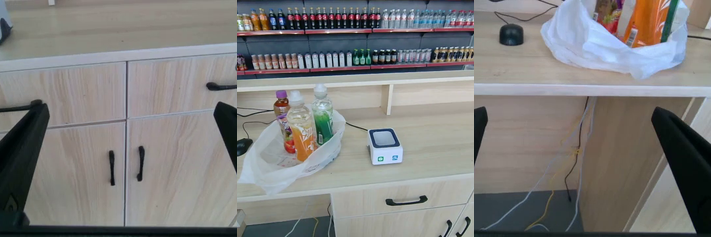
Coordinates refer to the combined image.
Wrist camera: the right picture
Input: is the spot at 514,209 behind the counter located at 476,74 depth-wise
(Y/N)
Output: Y.
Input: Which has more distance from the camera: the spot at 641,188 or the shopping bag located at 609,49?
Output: The spot at 641,188.
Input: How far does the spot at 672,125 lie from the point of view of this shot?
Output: 12.3cm.
